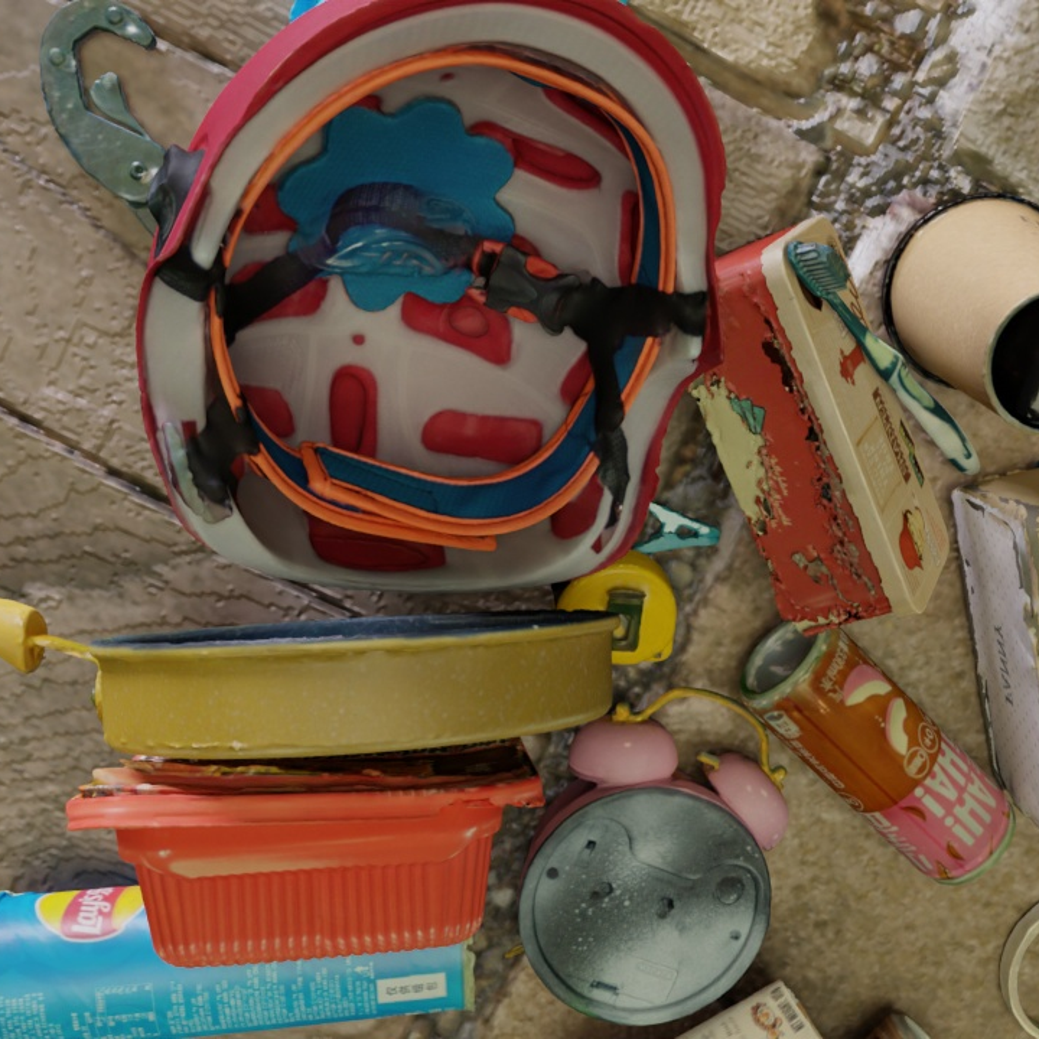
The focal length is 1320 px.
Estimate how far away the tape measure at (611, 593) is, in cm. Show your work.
Edge pixels: (556, 606), (677, 606)
Actual span ≈ 5.6 cm
Apparent span = 677 - 556 = 121 px
Depth = focal length · actual span / apparent span = 1320 · 5.6 / 121 = 61.1 cm
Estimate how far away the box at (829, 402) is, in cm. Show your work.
Edge pixels: (737, 248), (880, 617)
Actual span ≈ 17.3 cm
Apparent span = √((880 - 737)² + (617 - 248)²) = 396 px
Depth = focal length · actual span / apparent span = 1320 · 17.3 / 396 = 57.7 cm
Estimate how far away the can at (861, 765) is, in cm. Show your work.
Edge pixels: (764, 636), (991, 863)
Actual span ≈ 15.3 cm
Apparent span = √((991 - 764)² + (863 - 636)²) = 321 px
Depth = focal length · actual span / apparent span = 1320 · 15.3 / 321 = 62.9 cm
